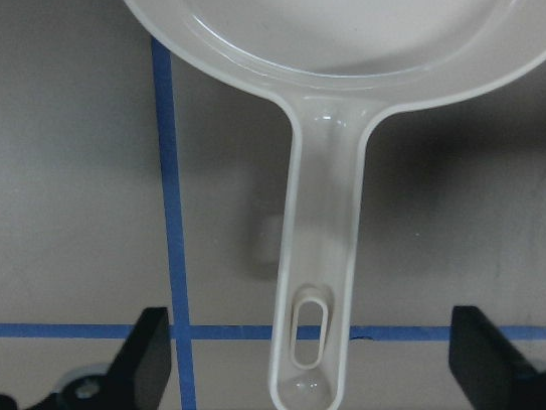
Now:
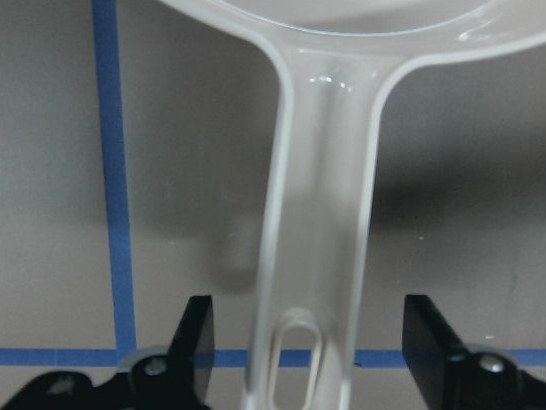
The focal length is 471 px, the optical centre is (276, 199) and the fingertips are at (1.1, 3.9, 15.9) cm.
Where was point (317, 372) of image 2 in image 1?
[325, 334]
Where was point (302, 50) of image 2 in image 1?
[307, 97]
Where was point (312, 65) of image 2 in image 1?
[315, 108]
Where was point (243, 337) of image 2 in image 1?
[271, 313]
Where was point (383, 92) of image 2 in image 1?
[368, 129]
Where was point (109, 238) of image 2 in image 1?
[167, 238]
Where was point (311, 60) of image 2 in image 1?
[314, 104]
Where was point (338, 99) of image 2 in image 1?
[336, 132]
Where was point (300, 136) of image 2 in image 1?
[308, 161]
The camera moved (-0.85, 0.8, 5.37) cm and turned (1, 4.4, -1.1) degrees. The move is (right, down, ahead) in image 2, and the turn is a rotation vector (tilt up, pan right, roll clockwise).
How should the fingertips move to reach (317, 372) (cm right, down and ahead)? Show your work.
Same point in image 1: (325, 334)
Lens distortion: small
With the camera's turn undone = (325, 334) rotated by (-1, -4.4, 1.1) degrees = (286, 343)
Disparity in x = 286 - 317 = -31 px
Pixels from centre = 286 - 276 = 10 px
Depth = (focal length * move right - pixels from centre * move ahead) / disparity = (471 * (-0.85) - 10 * 5.37) / (-31) = (-400.35 - 53.7) / (-31) = -454.05 / (-31) = 14.6 cm
Right of the camera = (x - centre x) * depth / focal length = (317 - 276) * 14.6 / 471 = 1.3 cm
Down from the camera = (y - centre y) * depth / focal length = (372 - 199) * 14.6 / 471 = 5.4 cm
From the fingertips = (right, down, depth) - fingertips = (1.3, 5.4, 14.6) - (1.1, 3.9, 15.9) = (0.2, 1.5, -1.3) cm
Between the fingers? maybe
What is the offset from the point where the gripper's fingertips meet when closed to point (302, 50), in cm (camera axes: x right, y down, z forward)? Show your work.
Same point in image 1: (307, 97)
Lens distortion: small
With the camera's turn undone = (307, 97) rotated by (-1, -4.4, 1.1) degrees = (273, 106)
Disparity in y = 106 - 50 = 56 px
Pixels from centre = 106 - 199 = -93 px
Depth = (focal length * move down - pixels from centre * move ahead) / disparity = (471 * 0.8 - (-93) * 5.37) / 56 = (376.8 - (-499.41)) / 56 = 876.21 / 56 = 15.6 cm
Right of the camera = (x - centre x) * depth / focal length = (302 - 276) * 15.6 / 471 = 0.9 cm
Down from the camera = (y - centre y) * depth / focal length = (50 - 199) * 15.6 / 471 = -4.9 cm
From the fingertips = (right, down, depth) - fingertips = (0.9, -4.9, 15.6) - (1.1, 3.9, 15.9) = (-0.2, -8.8, -0.3) cm
Between the fingers? no
